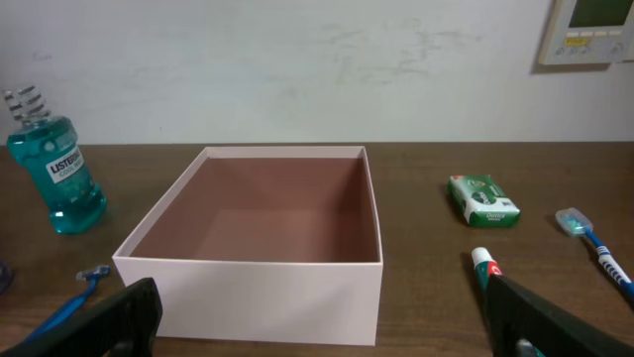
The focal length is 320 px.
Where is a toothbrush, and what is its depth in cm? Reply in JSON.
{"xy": [573, 221], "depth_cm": 37.0}
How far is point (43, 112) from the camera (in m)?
0.364
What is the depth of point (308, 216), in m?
0.416
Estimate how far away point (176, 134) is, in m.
0.650
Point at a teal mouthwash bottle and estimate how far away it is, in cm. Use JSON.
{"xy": [43, 143], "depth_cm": 35.5}
